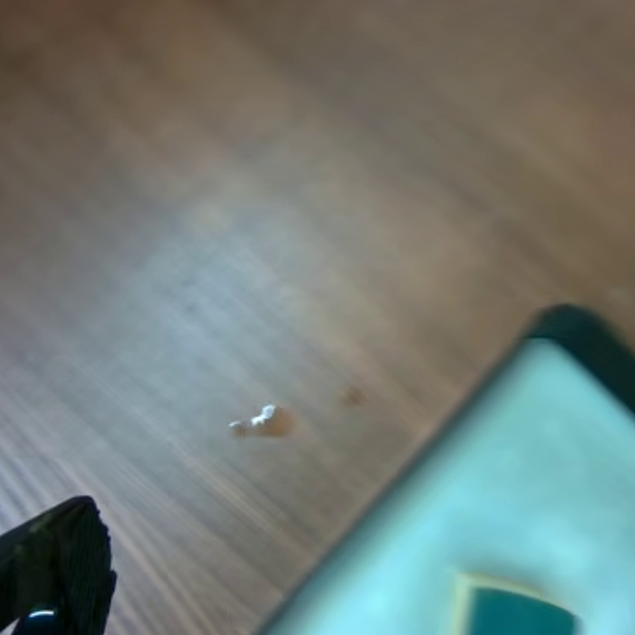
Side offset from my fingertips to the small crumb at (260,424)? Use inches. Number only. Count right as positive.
-2.7

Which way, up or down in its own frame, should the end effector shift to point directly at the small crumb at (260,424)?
down

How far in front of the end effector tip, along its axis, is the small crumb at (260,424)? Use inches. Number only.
6.7

